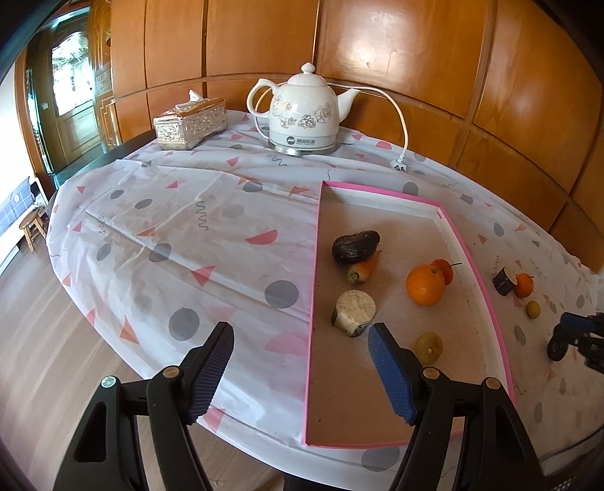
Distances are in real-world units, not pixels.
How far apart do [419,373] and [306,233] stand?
0.715ft

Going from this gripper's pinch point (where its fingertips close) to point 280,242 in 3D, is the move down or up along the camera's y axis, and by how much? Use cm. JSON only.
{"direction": "up", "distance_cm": 5.8}

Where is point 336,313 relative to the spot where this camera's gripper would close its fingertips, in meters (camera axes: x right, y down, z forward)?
(0.029, 0.005, 0.049)

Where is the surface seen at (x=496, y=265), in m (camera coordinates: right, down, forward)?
(0.320, 0.004, 0.278)

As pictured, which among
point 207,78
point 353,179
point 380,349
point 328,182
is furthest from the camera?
point 207,78

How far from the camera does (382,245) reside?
0.865 ft

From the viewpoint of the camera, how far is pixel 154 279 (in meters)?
0.208

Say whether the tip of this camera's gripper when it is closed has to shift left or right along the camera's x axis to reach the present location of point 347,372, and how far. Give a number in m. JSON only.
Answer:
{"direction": "right", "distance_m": 0.037}

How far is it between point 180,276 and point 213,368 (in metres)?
0.160

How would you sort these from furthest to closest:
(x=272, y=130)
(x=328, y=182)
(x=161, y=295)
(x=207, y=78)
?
(x=207, y=78) → (x=272, y=130) → (x=328, y=182) → (x=161, y=295)

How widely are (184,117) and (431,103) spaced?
556 mm

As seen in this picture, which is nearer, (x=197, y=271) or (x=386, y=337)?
(x=386, y=337)

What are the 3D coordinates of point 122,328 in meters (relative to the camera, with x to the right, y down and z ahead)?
(-0.186, 0.069, 0.184)

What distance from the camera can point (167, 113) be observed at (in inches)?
15.83

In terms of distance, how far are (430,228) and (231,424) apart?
339 mm

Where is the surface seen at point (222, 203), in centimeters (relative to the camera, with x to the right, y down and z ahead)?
(-10.8, -8.4, 30.6)

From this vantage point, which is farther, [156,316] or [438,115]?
[438,115]

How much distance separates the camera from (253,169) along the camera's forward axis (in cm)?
36.8

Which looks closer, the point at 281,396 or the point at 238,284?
the point at 281,396

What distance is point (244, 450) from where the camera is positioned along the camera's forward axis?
137 mm

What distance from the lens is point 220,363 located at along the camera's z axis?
3.58 inches

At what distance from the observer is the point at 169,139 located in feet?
1.427

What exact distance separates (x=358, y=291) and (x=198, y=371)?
144 millimetres

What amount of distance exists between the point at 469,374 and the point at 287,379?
17.1cm

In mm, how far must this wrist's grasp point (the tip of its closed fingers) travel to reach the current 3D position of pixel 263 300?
81

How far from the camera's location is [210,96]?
1.877ft

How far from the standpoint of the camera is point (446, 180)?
0.426m
